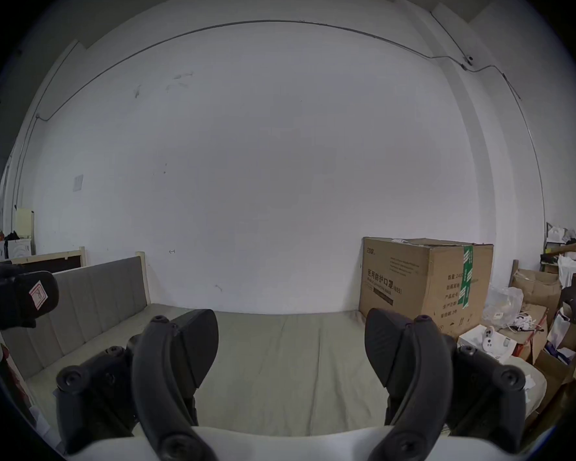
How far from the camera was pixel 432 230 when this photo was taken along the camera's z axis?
3.667ft

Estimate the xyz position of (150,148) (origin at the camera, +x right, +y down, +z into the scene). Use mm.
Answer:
(-1038, -617, 1055)

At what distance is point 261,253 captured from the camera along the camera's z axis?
43.24 inches

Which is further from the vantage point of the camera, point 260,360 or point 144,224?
point 144,224

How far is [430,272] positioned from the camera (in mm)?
527

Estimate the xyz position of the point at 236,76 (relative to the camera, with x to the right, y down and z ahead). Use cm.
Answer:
(-39.7, -117.7, 106.1)

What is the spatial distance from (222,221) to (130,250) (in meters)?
0.828

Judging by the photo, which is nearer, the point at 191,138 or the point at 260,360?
the point at 260,360

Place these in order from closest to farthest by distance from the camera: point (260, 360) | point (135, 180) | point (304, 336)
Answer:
point (260, 360) → point (304, 336) → point (135, 180)

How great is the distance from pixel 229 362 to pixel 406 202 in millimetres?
1390

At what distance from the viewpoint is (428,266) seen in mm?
530

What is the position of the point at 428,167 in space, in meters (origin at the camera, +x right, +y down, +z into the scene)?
(1.077, -0.488, 1.100)

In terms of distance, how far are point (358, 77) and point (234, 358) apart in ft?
6.510

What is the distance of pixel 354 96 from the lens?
42.57 inches

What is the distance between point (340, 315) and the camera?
3.441 feet

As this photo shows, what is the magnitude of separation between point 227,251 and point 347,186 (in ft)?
2.789

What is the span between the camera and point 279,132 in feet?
3.553

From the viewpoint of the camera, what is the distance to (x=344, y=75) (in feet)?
3.522

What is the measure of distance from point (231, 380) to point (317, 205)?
39.10 inches

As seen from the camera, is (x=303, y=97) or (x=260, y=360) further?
(x=303, y=97)

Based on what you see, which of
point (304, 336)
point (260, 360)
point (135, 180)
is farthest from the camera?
point (135, 180)

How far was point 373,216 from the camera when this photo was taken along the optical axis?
43.87 inches

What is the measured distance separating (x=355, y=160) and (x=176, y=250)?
4.316 feet
